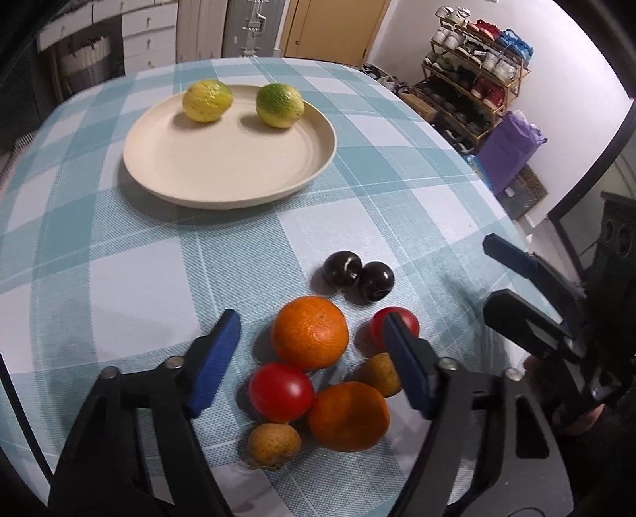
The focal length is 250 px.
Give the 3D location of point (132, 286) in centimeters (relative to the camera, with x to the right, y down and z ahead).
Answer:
(-13.0, 2.6, 14.0)

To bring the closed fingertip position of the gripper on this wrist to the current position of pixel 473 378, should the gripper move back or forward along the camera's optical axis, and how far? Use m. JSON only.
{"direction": "back", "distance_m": 0.065}

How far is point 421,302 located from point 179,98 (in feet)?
1.149

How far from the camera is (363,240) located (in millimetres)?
211

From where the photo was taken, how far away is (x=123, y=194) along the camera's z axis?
0.570 ft

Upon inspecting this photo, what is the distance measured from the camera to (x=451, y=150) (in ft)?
1.257

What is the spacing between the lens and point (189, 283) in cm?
15.4

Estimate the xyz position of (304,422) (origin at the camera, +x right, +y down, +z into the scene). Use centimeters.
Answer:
(-0.5, 10.8, 12.5)

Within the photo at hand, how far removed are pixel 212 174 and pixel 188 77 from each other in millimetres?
301

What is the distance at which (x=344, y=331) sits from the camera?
0.135 meters

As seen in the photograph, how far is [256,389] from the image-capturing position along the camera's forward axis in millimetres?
115

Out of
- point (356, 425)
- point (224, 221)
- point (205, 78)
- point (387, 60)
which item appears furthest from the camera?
point (387, 60)

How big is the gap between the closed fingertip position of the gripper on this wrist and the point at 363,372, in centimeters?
5.5

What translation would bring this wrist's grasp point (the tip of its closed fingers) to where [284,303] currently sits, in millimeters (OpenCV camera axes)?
(-19, 2, 35)

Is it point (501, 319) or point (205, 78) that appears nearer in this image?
point (501, 319)

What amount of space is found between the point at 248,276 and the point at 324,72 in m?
0.500

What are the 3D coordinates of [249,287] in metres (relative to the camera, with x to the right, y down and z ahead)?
(-0.044, 0.026, 0.164)

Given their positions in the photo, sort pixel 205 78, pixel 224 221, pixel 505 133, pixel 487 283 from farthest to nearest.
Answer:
pixel 505 133 → pixel 205 78 → pixel 487 283 → pixel 224 221

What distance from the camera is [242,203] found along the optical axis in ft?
0.551

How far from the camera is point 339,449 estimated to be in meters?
0.098

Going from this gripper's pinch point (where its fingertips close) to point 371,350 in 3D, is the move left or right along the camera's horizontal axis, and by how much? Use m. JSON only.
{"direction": "right", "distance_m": 0.043}

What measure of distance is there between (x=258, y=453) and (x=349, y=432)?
50mm

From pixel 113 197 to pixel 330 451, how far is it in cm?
27.2

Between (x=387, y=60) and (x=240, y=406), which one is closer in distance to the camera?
(x=240, y=406)

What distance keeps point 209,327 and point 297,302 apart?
0.201 ft

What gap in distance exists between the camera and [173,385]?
6.1 cm

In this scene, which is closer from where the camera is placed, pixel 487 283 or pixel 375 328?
pixel 375 328
